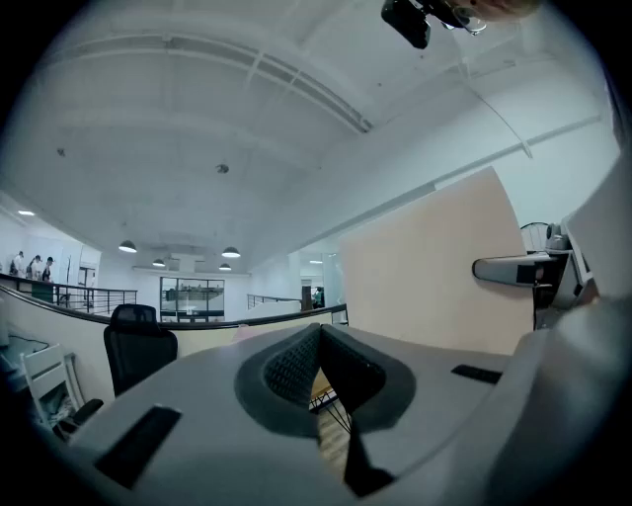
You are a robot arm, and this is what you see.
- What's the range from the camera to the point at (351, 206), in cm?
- 209.3 cm
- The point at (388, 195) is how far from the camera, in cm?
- 164.9 cm
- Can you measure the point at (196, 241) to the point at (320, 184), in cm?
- 558.1 cm
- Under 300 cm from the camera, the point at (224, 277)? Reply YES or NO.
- NO
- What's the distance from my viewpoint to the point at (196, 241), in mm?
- 5020 mm
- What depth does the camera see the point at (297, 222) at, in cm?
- 320.1 cm
